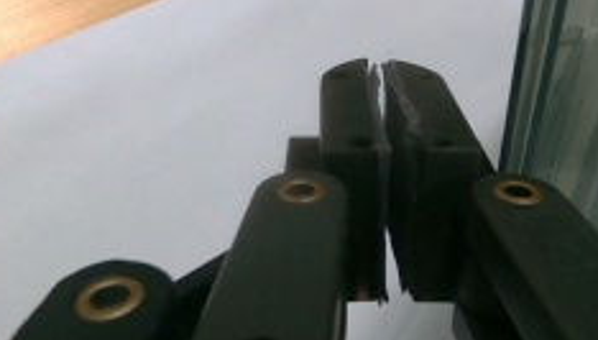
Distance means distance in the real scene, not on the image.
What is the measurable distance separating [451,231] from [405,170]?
1.3cm

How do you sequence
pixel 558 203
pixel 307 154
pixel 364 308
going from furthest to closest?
pixel 364 308, pixel 307 154, pixel 558 203

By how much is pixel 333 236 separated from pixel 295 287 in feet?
0.04

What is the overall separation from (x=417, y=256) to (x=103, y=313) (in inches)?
1.96

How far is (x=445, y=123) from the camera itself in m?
0.09

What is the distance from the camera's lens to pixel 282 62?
246 millimetres

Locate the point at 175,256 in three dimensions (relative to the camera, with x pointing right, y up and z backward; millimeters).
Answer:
(-40, -28, -187)

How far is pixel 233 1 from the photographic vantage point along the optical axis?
10.39 inches

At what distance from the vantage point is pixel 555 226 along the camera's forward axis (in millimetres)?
70

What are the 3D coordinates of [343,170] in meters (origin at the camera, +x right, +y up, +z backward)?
(0.007, 0.000, -0.088)

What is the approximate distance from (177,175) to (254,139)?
33mm

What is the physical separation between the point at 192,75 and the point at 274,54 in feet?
0.12

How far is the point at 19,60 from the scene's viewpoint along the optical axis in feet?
0.74

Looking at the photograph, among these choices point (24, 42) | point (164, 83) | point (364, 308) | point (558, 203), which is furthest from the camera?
point (24, 42)

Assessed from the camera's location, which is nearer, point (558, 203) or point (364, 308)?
point (558, 203)

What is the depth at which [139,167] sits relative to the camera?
0.20 meters

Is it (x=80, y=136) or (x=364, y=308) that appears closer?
(x=364, y=308)

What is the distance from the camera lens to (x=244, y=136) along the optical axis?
219 mm

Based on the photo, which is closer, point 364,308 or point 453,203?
point 453,203

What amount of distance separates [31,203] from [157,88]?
0.07 metres

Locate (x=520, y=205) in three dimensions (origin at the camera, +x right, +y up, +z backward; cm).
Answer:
(3.1, -0.5, -7.4)

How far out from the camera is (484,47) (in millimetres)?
276

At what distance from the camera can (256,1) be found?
26.7cm
